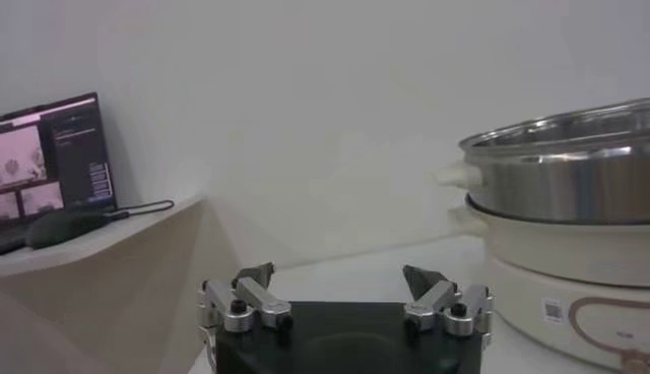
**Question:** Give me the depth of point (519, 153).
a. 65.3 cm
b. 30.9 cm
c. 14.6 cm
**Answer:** b. 30.9 cm

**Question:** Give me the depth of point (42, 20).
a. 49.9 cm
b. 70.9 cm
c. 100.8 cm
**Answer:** b. 70.9 cm

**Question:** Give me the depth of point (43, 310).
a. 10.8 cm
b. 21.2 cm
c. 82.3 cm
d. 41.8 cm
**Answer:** c. 82.3 cm

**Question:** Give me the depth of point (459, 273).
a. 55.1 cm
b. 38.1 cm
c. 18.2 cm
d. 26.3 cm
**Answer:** a. 55.1 cm

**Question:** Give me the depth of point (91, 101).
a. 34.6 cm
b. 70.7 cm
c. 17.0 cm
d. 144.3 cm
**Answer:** b. 70.7 cm

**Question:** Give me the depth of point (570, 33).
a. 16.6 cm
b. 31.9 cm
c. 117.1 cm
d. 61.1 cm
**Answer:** d. 61.1 cm

